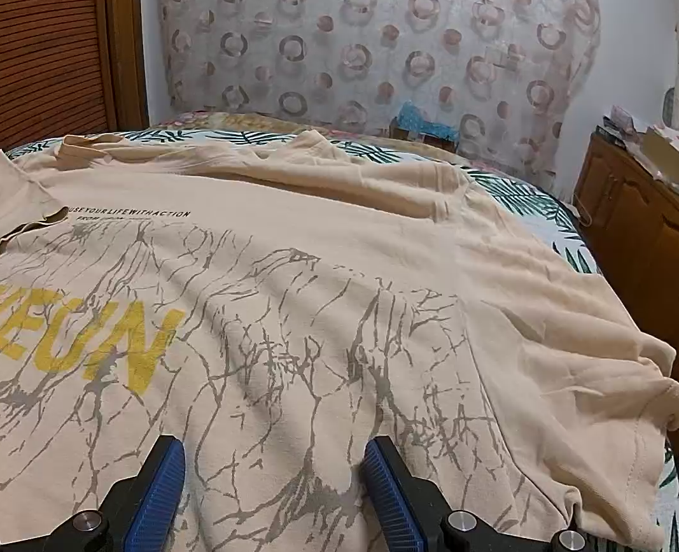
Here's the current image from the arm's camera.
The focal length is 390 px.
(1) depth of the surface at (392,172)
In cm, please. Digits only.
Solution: 23.5
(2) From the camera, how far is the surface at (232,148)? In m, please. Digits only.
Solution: 0.255
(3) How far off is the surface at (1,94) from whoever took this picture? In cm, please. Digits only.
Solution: 64.3
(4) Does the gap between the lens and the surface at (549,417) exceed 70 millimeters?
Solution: yes
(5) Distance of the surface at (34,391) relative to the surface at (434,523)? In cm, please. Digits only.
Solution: 12.7
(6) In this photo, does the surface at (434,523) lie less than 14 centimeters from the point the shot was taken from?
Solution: yes
